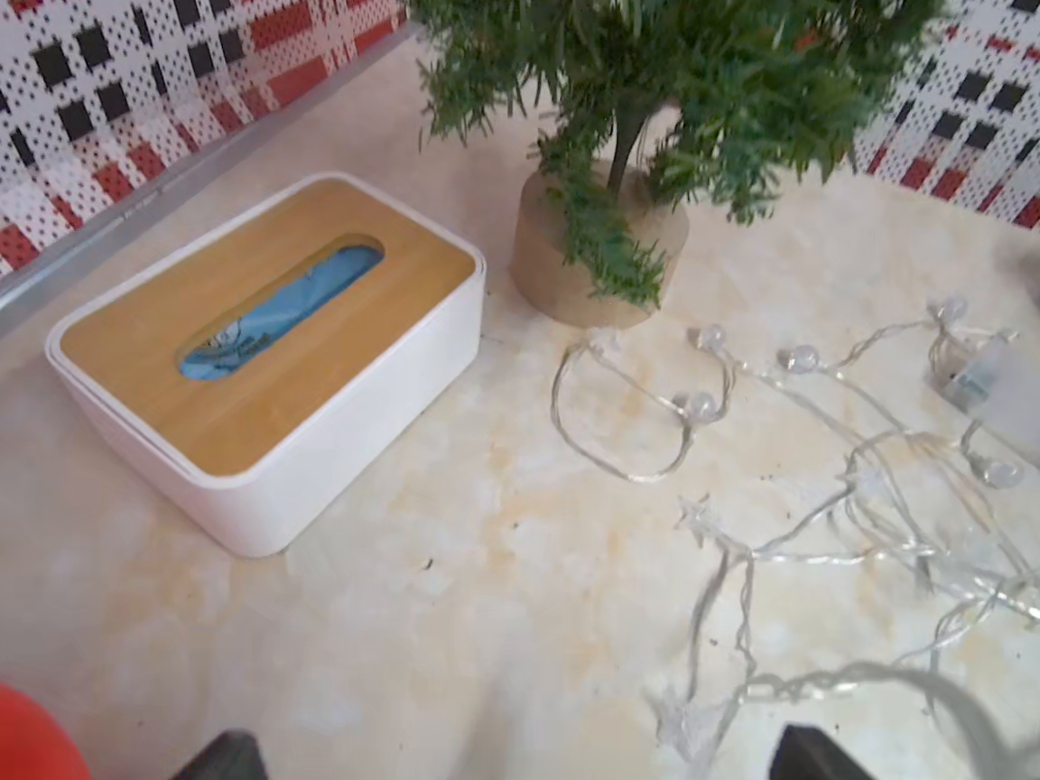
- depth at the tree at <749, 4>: 8.6 in
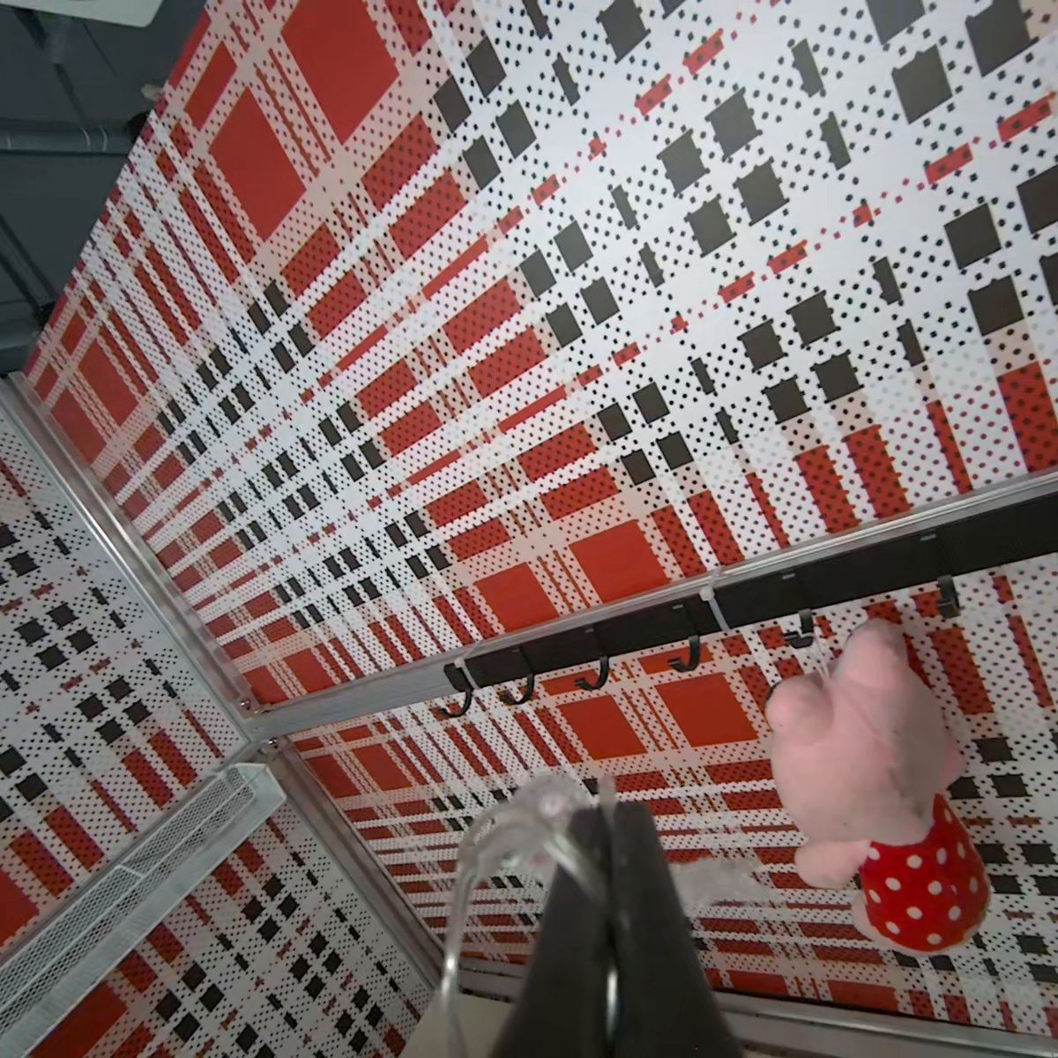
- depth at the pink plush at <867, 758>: 13.4 in
